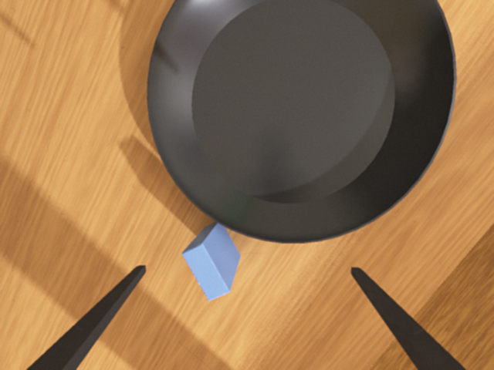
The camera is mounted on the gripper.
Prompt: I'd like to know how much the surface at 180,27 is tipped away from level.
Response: 46°

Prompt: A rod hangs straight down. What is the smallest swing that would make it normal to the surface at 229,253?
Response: 90°

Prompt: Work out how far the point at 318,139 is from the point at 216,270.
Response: 5.2 inches

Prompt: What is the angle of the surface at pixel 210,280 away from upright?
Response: 90°

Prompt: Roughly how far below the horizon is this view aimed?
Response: 80°

